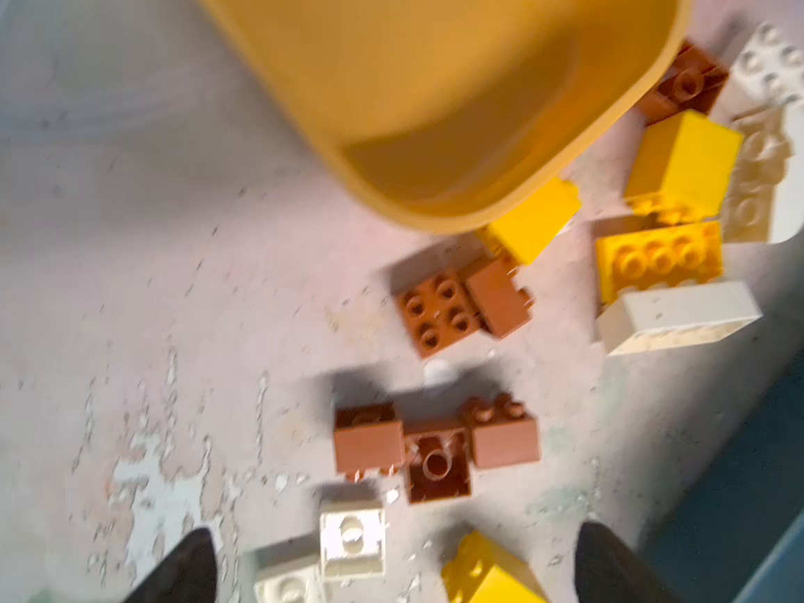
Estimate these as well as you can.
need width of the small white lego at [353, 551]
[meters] 0.033
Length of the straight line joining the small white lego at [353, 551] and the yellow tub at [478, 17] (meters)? 0.259
